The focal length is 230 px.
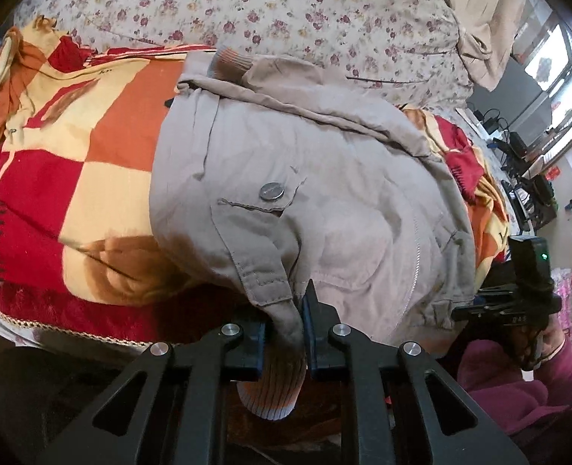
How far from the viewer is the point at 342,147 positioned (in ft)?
0.898

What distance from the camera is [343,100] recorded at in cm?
32.3

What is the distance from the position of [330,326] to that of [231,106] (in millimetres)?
255

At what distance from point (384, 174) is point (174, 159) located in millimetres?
256

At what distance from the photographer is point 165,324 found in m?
0.152

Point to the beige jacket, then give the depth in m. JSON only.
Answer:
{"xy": [324, 196], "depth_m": 0.212}

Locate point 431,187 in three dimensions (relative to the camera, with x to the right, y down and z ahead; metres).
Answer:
(0.247, -0.076, 0.336)

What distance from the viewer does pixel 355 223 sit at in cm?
20.0

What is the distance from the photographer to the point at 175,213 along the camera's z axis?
0.478 feet

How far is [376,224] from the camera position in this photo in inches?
8.32

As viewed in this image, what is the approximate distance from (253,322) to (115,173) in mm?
178

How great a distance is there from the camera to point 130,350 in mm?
140

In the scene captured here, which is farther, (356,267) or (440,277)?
(440,277)

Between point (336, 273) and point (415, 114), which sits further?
point (415, 114)

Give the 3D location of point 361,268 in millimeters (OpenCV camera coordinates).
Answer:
(64, 30, 189)

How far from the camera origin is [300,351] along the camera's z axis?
9.2cm

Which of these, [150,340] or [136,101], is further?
[136,101]

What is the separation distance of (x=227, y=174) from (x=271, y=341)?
134 mm
